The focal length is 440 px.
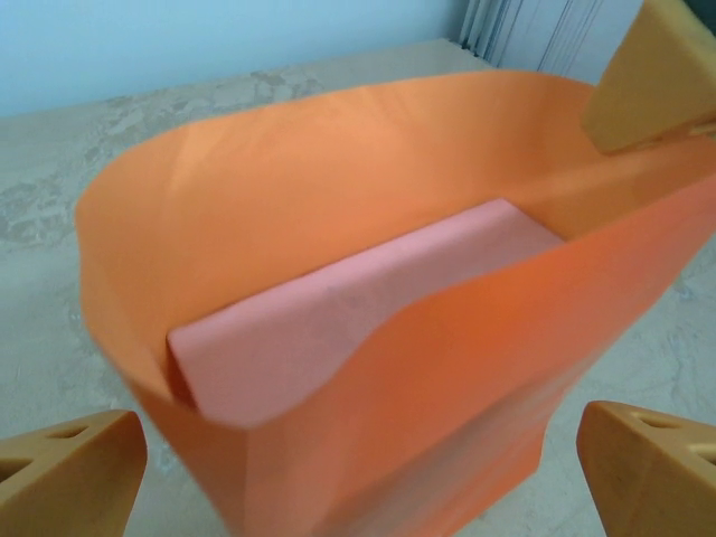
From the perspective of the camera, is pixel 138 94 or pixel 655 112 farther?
pixel 138 94

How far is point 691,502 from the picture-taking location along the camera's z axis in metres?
0.064

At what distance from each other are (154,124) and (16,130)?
12.6 centimetres

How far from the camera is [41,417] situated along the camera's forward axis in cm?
25.0

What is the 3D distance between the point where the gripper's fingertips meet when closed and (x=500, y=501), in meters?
0.206

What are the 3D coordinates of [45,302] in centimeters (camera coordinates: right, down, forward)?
(-21.4, 2.6, 30.0)

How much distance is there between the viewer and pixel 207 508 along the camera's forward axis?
231mm

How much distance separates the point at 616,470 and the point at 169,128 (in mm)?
479

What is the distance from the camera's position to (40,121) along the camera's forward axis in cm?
43.4

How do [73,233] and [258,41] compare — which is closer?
[73,233]

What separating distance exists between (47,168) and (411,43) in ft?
1.973

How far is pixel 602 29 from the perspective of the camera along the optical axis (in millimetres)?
598

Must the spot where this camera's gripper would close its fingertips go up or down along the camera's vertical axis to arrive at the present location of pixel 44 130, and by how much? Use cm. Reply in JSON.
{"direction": "up", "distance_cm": 16.8}

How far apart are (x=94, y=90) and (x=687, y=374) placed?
0.653 metres

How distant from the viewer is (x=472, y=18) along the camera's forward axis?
73.7 centimetres

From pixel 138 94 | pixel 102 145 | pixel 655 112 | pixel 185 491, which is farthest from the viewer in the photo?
pixel 138 94

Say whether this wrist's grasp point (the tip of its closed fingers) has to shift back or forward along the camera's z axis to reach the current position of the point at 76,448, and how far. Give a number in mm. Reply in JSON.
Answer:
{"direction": "back", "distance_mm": 20}

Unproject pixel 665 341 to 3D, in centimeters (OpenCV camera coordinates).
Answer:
(25.0, 6.1, 34.7)

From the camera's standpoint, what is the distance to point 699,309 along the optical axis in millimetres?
375

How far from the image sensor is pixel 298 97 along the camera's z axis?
525 millimetres

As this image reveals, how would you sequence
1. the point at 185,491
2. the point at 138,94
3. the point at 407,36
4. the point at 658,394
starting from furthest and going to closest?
1. the point at 407,36
2. the point at 138,94
3. the point at 658,394
4. the point at 185,491

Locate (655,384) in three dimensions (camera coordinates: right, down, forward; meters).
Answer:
(0.223, 0.088, 0.319)

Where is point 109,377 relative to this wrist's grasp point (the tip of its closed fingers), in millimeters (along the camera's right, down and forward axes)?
(-154, 36, 177)

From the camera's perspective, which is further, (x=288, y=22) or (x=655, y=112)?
(x=288, y=22)

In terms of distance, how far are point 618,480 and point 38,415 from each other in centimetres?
29.2

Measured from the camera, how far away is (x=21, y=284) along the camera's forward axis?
307 millimetres

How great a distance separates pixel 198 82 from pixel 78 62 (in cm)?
13.7
